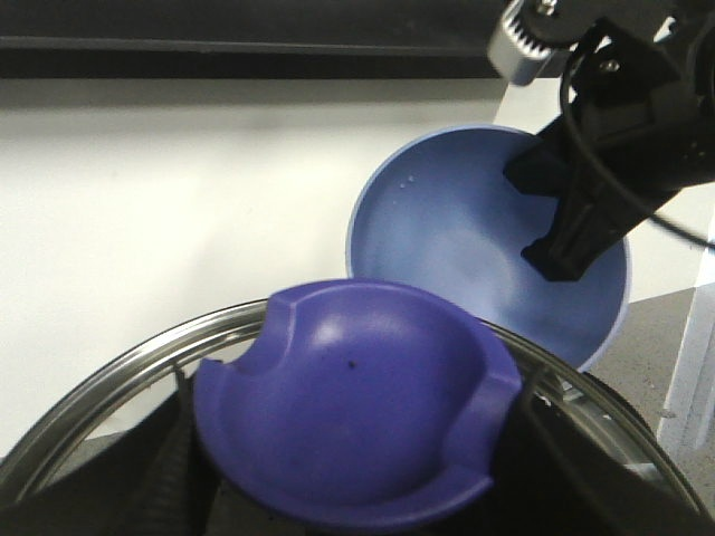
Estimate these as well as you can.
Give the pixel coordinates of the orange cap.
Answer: Can't see any orange cap
